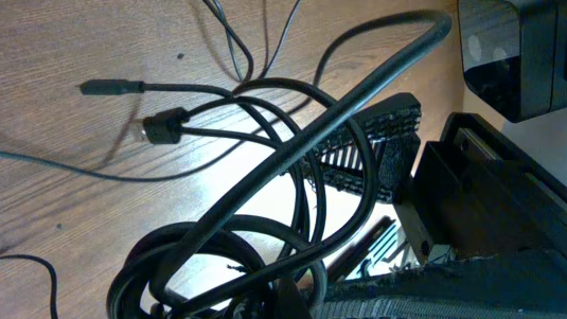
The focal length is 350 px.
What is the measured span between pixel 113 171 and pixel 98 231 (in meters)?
0.055

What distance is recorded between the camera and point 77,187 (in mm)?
274

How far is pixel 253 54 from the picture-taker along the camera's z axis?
14.52 inches

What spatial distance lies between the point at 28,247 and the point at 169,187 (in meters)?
0.121

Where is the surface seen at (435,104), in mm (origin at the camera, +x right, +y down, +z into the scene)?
(315, -114, 725)

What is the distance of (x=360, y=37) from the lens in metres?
0.492

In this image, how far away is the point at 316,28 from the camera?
0.426 meters

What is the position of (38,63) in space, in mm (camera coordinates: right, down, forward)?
(-173, -68, 238)

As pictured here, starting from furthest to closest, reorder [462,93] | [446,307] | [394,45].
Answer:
[462,93] > [394,45] > [446,307]

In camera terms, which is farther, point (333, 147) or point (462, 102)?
point (462, 102)

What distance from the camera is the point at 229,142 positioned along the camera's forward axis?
372mm

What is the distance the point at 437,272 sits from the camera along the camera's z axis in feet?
0.323

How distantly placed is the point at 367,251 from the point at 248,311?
1.918ft

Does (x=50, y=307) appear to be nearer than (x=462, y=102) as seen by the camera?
Yes

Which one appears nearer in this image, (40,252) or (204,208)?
(40,252)

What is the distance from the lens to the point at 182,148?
0.334m

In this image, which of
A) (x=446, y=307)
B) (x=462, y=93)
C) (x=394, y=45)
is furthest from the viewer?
(x=462, y=93)

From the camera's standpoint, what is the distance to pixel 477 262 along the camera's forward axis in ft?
0.322

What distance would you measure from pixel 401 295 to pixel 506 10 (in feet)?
0.297

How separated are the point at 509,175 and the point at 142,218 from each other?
294 millimetres

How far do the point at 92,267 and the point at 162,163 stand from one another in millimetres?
110

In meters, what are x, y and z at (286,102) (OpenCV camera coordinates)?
(0.004, -0.069, 0.419)

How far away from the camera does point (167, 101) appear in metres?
0.313
